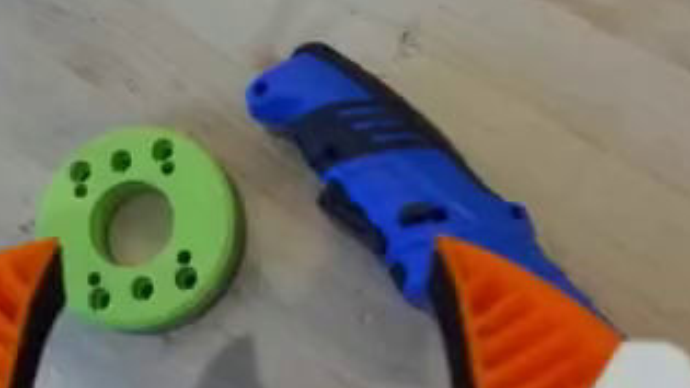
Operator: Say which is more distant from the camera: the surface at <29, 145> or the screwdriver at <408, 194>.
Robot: The surface at <29, 145>, it's more distant.
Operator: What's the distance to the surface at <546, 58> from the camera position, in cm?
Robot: Roughly 34.7 centimeters from the viewpoint.
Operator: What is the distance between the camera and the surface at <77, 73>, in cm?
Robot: Estimated at 36.2 centimeters.
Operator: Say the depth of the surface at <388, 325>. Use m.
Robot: 0.324 meters or so.
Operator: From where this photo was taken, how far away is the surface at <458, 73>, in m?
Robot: It's roughly 0.348 meters from the lens.
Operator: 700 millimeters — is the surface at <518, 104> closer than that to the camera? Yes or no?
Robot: Yes.
